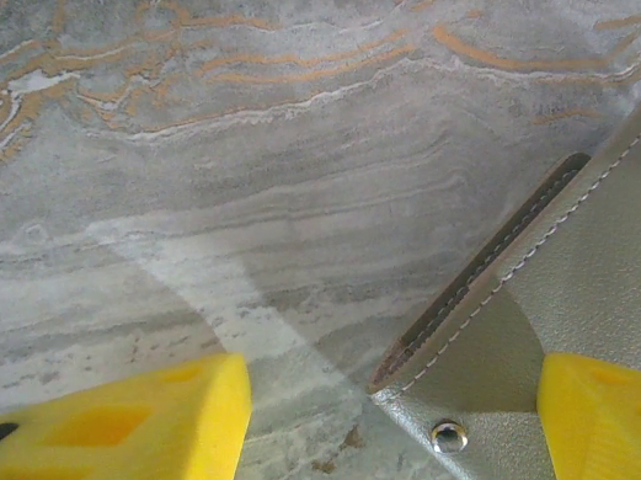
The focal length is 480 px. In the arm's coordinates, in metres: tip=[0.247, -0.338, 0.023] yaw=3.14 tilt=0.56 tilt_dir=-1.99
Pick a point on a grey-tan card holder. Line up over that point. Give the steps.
Grey-tan card holder: at (634, 261)
Going straight down, the gripper lands at: (394, 379)
Error right in the image ≈ 0.045 m
Error up in the image ≈ 0.022 m
Image right, in the arm's axes = (cos(yaw), sin(yaw)) = (cos(3.14), sin(3.14)) = (-1.000, 0.002)
Image up, in the arm's axes = (-sin(yaw), cos(yaw)) = (-0.002, -1.000)
Move = error right * image right + error up * image up = 0.045 * (-1.000, 0.002) + 0.022 * (-0.002, -1.000) = (-0.045, -0.022) m
Goal = tip + move = (0.247, -0.338) + (-0.045, -0.022) = (0.202, -0.360) m
Length of the move = sqrt((-0.045)^2 + (-0.022)^2) = 0.050 m
Lined up before the move (within 0.02 m)? 0.050 >= 0.02, so no
